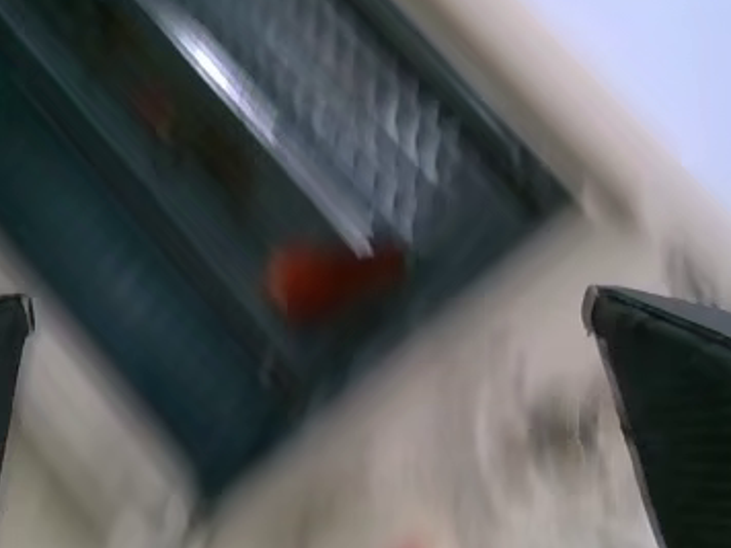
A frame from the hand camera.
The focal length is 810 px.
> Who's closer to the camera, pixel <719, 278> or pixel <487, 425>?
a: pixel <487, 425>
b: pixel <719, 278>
b
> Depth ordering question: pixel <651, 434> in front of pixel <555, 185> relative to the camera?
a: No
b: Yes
b
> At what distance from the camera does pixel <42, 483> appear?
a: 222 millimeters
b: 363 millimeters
a
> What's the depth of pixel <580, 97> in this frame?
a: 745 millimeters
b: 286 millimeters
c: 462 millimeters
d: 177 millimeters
d
